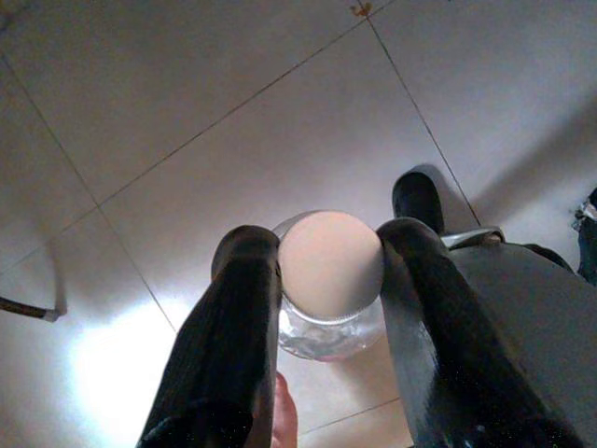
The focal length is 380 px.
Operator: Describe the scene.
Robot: Two dark gripper fingers hold a clear container with a round, pale lid above a pale tiled floor. Part of a person's hand shows below, and a grey surface is at the right. Bright light reflects off the floor at the lower left.
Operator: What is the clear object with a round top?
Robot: A jar with a lid
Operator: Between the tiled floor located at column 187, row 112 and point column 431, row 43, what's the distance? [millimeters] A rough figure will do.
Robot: 394
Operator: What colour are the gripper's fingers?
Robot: Black
